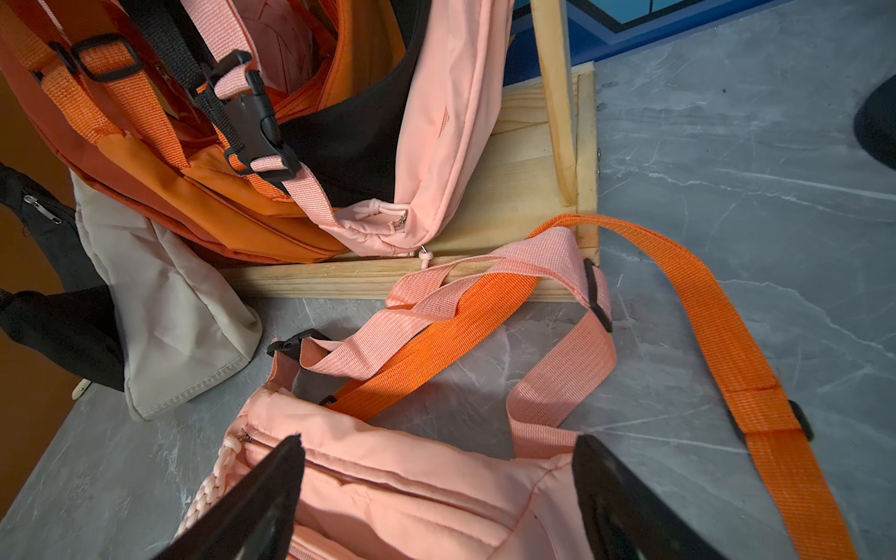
Q1. If you read the image row by row starting at the bottom edge, which of the black strap located at (169, 22) or the orange strap located at (754, 395) comes up first?
A1. the orange strap

Q2. For a grab at the centre of this view, which way would the grab be too far relative to the black strap located at (169, 22), right or left?
A2. right

Q3. Trimming the image from the bottom edge upward, which of the black strap located at (169, 22) or the orange strap located at (754, 395) stays visible longer?
A3. the black strap

Q4. Seen from behind a backlit sign showing this photo, does the orange strap located at (754, 395) appear to the right or left of the black strap located at (169, 22)?
A4. left

